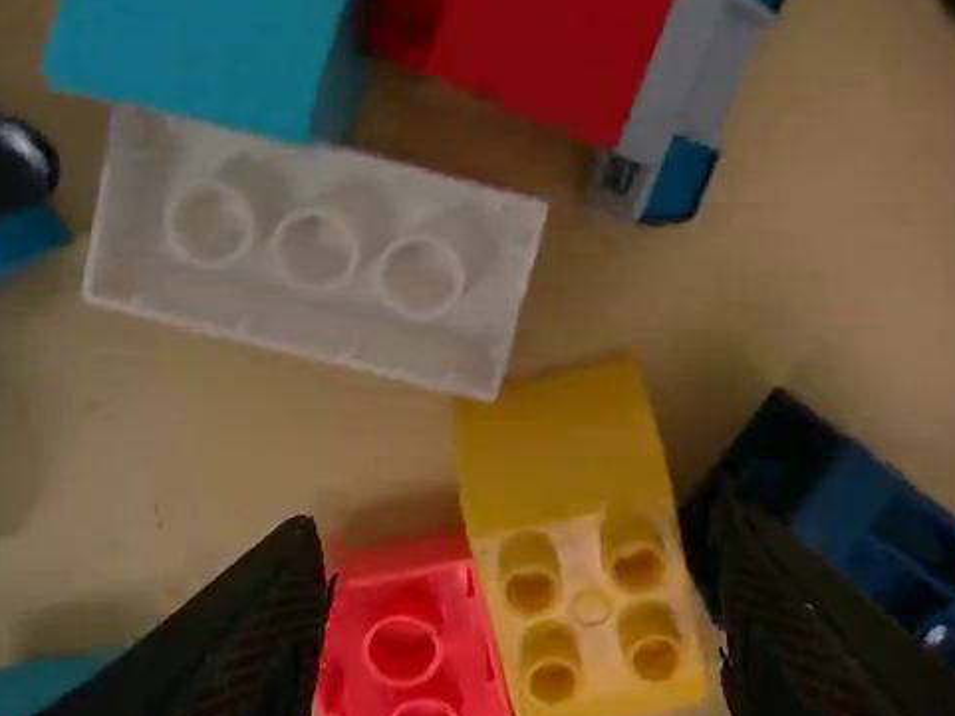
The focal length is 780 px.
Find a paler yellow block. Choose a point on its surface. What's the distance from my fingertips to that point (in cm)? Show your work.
Where the fingertips would meet: at (525, 554), depth: about 9.5 cm
Paler yellow block: at (568, 504), depth: about 11.9 cm
Ahead = object depth - fingertip depth = 11.9 - 9.5 = 2.4 cm
Right of the fingertips: about 0.7 cm
Down from the fingertips: about 0.1 cm
Straight-line distance = sqrt(ahead^2 + right^2 + down^2) = sqrt(2.4^2 + 0.7^2 + 0.1^2) = 2.5 cm
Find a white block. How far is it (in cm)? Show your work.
Pixel: (330, 254)
Opposite edges: (101, 197), (521, 301)
Apparent size = sqrt((521 - 101)^2 + (301 - 197)^2) = 433 px
Physical size: about 6.4 cm
Distance from the camera = focal length * physical size / apparent size = 780 * 6.4 / 433 = 11.5 cm
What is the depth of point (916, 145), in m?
0.13
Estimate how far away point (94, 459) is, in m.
0.14
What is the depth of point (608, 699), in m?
0.12
